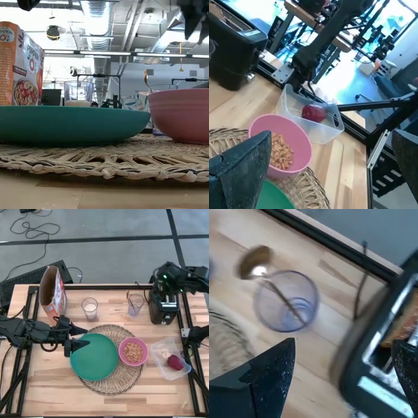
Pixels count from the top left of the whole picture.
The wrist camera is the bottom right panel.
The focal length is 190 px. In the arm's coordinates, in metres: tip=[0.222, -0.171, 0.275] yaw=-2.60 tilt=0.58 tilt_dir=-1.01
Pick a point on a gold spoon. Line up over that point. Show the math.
Gold spoon: pixel (255, 264)
Where the gripper would land: (333, 353)
Offset right in the picture ~ -0.096 m
Offset up in the picture ~ 0.099 m
Picture right, in the arm's axes = (cos(yaw), sin(yaw)) = (cos(-2.60), sin(-2.60)) = (-0.857, -0.516)
Picture up, in the arm's axes = (-sin(yaw), cos(yaw)) = (0.516, -0.857)
Move = offset right * picture right + offset up * picture up = -0.096 * (-0.857, -0.516) + 0.099 * (0.516, -0.857) = (0.133, -0.035) m
New position = tip + move = (0.222, -0.171) + (0.133, -0.035) = (0.355, -0.206) m
Length of the move = sqrt(0.133**2 + (-0.035)**2) = 0.138 m
Lined up to begin with (within 0.02 m)? 0.138 >= 0.02, so no
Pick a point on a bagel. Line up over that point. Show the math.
Bagel: pixel (407, 319)
Where the gripper would land: (333, 353)
Offset right in the picture ~ 0.092 m
Offset up in the picture ~ 0.042 m
Picture right, in the arm's axes = (cos(yaw), sin(yaw)) = (cos(-2.60), sin(-2.60)) = (-0.857, -0.516)
Picture up, in the arm's axes = (-sin(yaw), cos(yaw)) = (0.516, -0.857)
Move = offset right * picture right + offset up * picture up = 0.092 * (-0.857, -0.516) + 0.042 * (0.516, -0.857) = (-0.057, -0.083) m
New position = tip + move = (0.222, -0.171) + (-0.057, -0.083) = (0.165, -0.254) m
Length of the move = sqrt((-0.057)**2 + (-0.083)**2) = 0.101 m
Lined up to begin with (within 0.02 m)? 0.101 >= 0.02, so no
